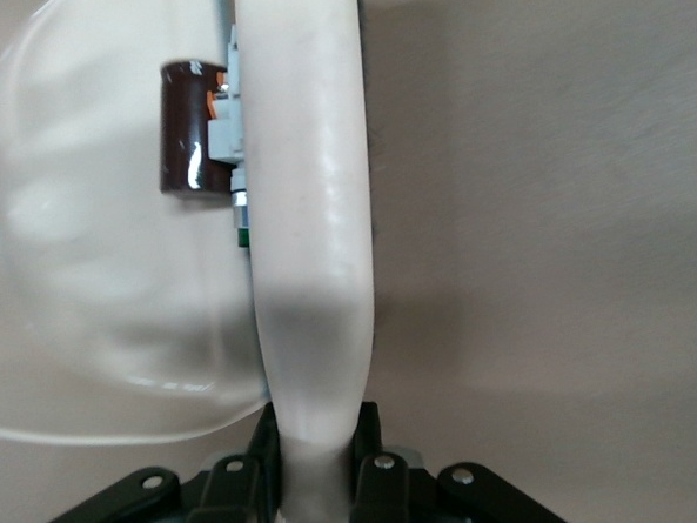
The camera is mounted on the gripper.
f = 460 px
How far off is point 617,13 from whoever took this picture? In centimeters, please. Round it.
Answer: 15 cm from the camera.
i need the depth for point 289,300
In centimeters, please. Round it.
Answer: 13 cm.
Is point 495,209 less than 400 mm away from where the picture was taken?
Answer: yes
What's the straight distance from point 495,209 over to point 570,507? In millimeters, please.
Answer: About 115 mm, straight-line.
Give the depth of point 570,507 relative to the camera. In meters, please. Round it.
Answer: Point 570,507 sits about 0.17 m away.
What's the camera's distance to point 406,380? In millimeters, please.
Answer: The depth is 184 mm.
